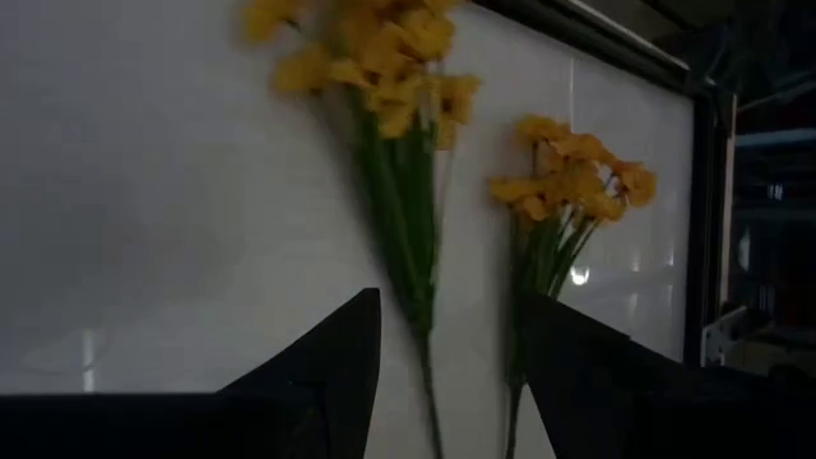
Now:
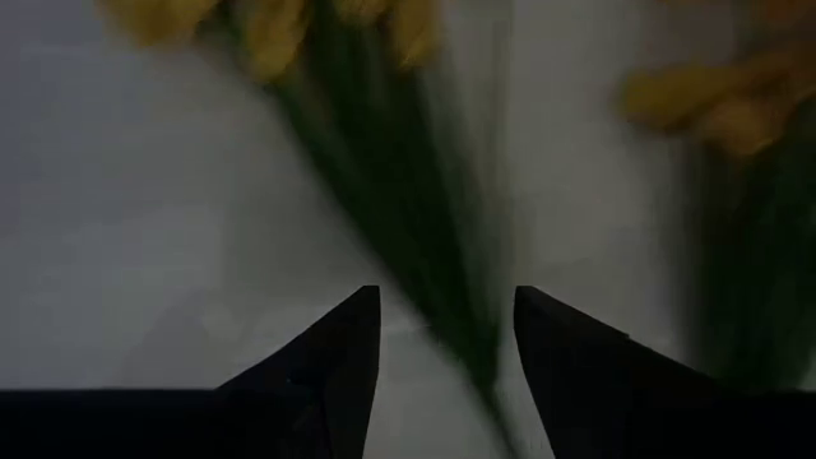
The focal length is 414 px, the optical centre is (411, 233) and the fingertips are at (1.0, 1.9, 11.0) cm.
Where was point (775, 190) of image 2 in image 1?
[543, 239]
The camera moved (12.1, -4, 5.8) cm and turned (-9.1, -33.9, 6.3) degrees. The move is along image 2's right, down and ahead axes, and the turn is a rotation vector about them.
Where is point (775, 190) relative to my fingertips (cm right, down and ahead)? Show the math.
Same point in image 1: (543, 239)
Lens distortion: small
Without the rotation = (543, 239) rotated by (9.1, 33.9, -6.3) degrees = (935, 114)
Shift in x = 935 - 775 = 160 px
Pixels from centre = 935 - 411 = 524 px
Depth = (focal length * move right - pixels from centre * move ahead) / shift = (414 * 12.1 - 524 * 5.8) / 160 = (5009.4 - 3039.2) / 160 = 1970.2 / 160 = 12.3 cm
Right of the camera ~ 11.0 cm
Down from the camera ~ -1.3 cm
From the fingertips = (right, down, depth) - fingertips = (11.0, -1.3, 12.3) - (1.0, 1.9, 11.0) = (10.0, -3.2, 1.3) cm
Between the fingers? no
